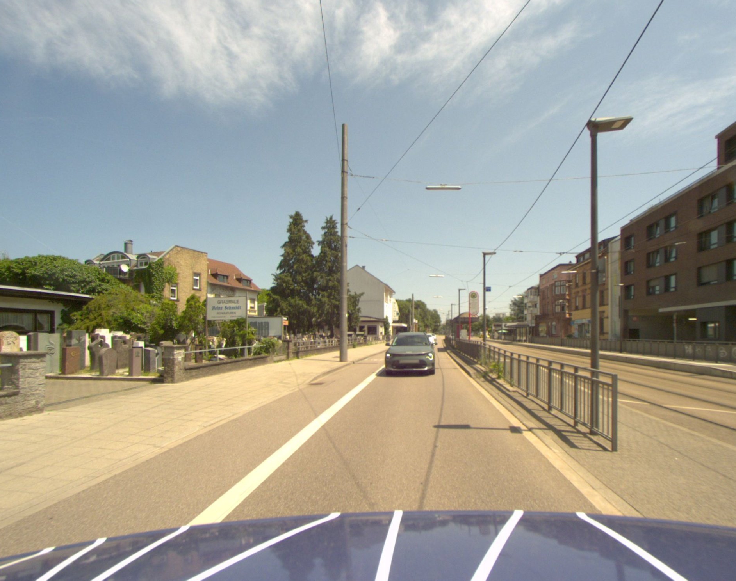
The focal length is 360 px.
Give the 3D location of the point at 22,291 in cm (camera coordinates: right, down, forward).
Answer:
(-1440, 18, 1647)

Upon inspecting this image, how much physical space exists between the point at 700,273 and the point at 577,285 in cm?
2858

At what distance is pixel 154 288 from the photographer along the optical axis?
43381 millimetres

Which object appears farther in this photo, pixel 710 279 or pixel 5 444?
pixel 710 279

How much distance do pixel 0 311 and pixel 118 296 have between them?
14.9 feet

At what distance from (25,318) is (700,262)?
45.1 metres

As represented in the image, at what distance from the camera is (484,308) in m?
14.1

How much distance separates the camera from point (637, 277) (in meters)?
37.8

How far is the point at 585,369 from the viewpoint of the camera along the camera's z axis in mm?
15578

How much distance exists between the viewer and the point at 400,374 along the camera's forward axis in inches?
551

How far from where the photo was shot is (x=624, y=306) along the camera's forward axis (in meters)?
40.1

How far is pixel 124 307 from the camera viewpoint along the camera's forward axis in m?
19.3

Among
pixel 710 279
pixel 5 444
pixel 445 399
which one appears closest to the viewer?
pixel 5 444

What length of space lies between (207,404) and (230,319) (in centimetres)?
831

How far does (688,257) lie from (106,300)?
141 ft

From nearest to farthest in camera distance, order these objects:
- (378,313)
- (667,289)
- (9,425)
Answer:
(9,425), (667,289), (378,313)

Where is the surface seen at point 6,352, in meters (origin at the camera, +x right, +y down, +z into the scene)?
(-11.28, 2.05, 12.11)

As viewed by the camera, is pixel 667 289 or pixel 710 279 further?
pixel 667 289

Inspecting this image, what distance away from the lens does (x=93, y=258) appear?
51.4m

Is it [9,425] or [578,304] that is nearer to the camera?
[9,425]

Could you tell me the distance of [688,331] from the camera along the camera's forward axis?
3343 centimetres

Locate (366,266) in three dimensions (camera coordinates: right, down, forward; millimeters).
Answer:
(75, -4345, 70815)

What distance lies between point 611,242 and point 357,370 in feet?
146
